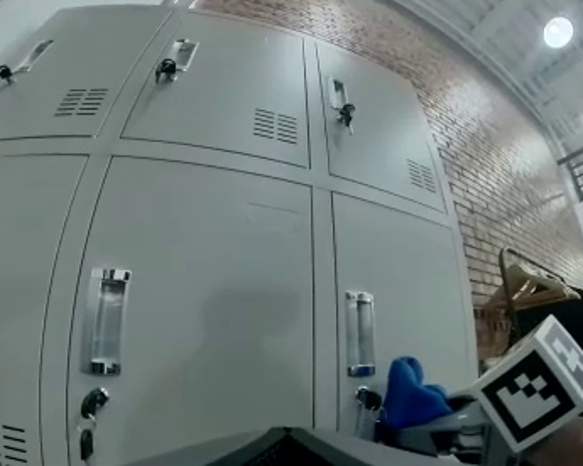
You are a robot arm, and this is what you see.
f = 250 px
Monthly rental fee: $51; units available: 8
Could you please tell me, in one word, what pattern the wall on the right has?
Brick

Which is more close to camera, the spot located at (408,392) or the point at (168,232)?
spot located at (408,392)

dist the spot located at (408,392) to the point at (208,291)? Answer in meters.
0.234

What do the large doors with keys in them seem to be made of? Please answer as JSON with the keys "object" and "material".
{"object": "doors", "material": "metal"}

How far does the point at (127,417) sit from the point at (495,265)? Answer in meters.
1.814

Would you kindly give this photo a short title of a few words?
Grey lockers with hanging keys

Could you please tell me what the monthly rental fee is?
The monthly rental fee is $51.

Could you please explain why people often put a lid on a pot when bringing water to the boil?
A lid traps heat and steam, so the water boils sooner and less energy is used.

